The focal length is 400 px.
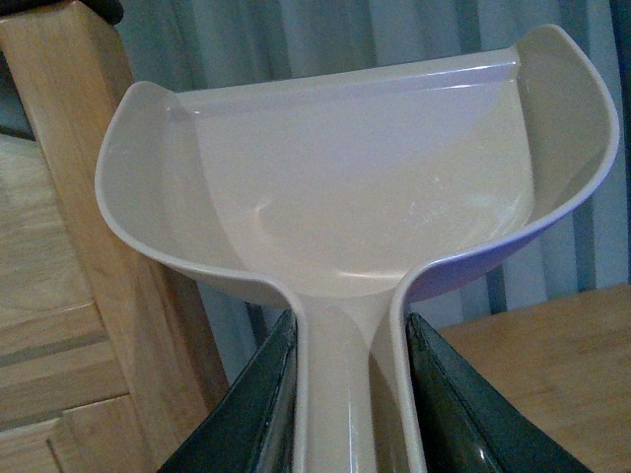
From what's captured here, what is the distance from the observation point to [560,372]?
0.573 metres

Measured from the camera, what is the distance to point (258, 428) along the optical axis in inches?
2.52

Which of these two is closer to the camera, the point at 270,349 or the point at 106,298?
the point at 270,349

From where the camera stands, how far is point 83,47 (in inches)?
10.11

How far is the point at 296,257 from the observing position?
0.184m

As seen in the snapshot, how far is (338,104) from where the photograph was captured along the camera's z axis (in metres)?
0.211

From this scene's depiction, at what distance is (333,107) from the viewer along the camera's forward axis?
0.692 ft

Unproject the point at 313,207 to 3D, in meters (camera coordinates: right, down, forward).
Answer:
(-0.001, -0.017, 0.194)

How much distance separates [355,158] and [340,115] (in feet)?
0.087

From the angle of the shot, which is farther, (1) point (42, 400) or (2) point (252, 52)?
(2) point (252, 52)

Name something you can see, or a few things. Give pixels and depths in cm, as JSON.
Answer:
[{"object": "beige dustpan", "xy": [365, 188], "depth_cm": 19.5}]

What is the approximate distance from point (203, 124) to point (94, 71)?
10.5cm

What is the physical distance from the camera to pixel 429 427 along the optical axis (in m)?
0.081

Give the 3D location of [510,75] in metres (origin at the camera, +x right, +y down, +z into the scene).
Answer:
(0.103, -0.088, 0.206)

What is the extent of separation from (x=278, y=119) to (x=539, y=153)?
0.431 feet

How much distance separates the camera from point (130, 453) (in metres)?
0.326

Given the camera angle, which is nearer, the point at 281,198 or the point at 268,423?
the point at 268,423

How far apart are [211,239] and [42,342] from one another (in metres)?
0.212
